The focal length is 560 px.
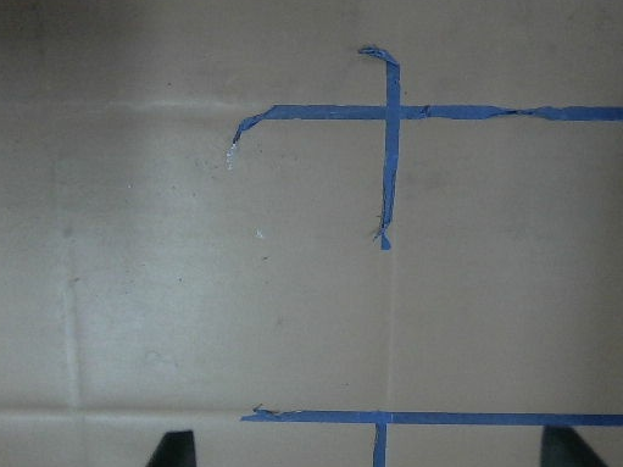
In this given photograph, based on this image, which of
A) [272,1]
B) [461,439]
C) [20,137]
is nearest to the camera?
[272,1]

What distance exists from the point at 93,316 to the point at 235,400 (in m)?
0.131

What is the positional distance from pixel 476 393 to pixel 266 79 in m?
0.294

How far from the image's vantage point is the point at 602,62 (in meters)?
0.398

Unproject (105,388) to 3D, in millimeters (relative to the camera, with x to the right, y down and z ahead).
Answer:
(-167, 126, 462)

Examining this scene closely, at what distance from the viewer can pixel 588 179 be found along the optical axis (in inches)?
16.29

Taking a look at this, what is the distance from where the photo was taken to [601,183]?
414 mm

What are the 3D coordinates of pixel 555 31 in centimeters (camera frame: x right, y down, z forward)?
(17.3, -14.4, 39.5)

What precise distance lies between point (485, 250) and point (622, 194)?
0.357 ft

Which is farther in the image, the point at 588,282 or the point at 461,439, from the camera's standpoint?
the point at 461,439

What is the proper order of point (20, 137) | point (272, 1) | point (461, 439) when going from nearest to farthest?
point (272, 1) < point (20, 137) < point (461, 439)

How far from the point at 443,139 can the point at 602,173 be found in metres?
0.122

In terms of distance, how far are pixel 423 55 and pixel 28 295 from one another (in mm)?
353

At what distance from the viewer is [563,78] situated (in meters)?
0.401

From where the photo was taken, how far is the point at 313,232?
1.410 ft

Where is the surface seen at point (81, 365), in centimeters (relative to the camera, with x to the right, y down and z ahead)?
(-18.5, 10.6, 45.8)

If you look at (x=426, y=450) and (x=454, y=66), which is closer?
(x=454, y=66)

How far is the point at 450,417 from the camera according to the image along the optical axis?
1.490ft

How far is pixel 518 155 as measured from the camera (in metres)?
0.412

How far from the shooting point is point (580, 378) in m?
0.444

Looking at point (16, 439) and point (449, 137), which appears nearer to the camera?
point (449, 137)

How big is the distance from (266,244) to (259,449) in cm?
17.3

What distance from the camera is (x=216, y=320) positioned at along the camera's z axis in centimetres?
44.7
